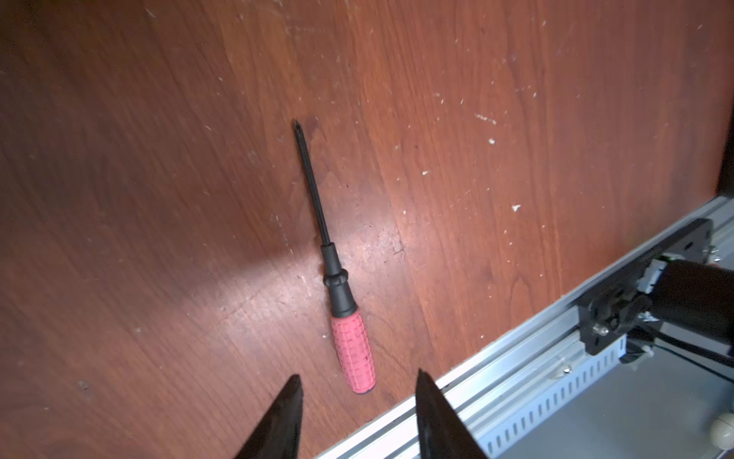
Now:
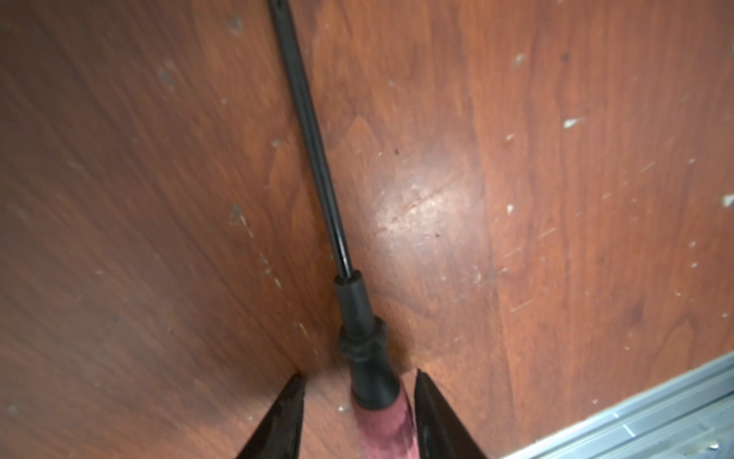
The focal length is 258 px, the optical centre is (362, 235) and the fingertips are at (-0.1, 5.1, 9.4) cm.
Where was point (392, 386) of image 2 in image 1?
[353, 307]
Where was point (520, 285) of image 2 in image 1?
[418, 254]
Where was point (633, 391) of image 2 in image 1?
[504, 329]
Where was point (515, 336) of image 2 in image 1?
[421, 287]
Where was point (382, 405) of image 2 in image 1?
[347, 314]
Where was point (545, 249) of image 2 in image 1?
[427, 233]
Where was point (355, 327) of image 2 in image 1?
[332, 271]
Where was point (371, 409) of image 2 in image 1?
[342, 319]
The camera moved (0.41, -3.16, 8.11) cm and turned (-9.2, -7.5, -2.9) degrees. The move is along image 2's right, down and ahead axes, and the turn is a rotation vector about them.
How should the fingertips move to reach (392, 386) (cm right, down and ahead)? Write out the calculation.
Match in image 1: (353, 307)
Lens distortion: small
Corrected for the turn = (353, 307) rotated by (9.2, 7.5, 2.9) degrees = (384, 264)
Disparity in y = 264 − 386 = -122 px
Pixels from centre = 264 − 235 = 29 px
Depth = (focal length × move down − pixels from centre × move ahead) ÷ disparity = (258 × (-3.16) − 29 × 8.11) ÷ (-122) = (-815.28 − 235.19) ÷ (-122) = -1050.47 ÷ (-122) = 8.6 cm
Right of the camera ≈ 1.0 cm
Down from the camera ≈ 4.7 cm
From the fingertips = (right, down, depth) − fingertips = (1.0, 4.7, 8.6) − (-0.1, 5.1, 9.4) = (1.1, -0.4, -0.8) cm
Between the fingers? yes
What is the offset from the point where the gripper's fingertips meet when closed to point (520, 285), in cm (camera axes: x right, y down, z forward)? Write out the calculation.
Match in image 1: (418, 254)
Lens distortion: small
Corrected for the turn = (418, 254) rotated by (9.2, 7.5, 2.9) degrees = (455, 216)
Disparity in y = 216 − 285 = -69 px
Pixels from centre = 216 − 235 = -19 px
Depth = (focal length × move down − pixels from centre × move ahead) ÷ disparity = (258 × (-3.16) − (-19) × 8.11) ÷ (-69) = (-815.28 − (-154.09)) ÷ (-69) = -661.19 ÷ (-69) = 9.6 cm
Right of the camera ≈ 5.9 cm
Down from the camera ≈ 1.7 cm
From the fingertips = (right, down, depth) − fingertips = (5.9, 1.7, 9.6) − (-0.1, 5.1, 9.4) = (6.0, -3.4, 0.2) cm
Between the fingers? no
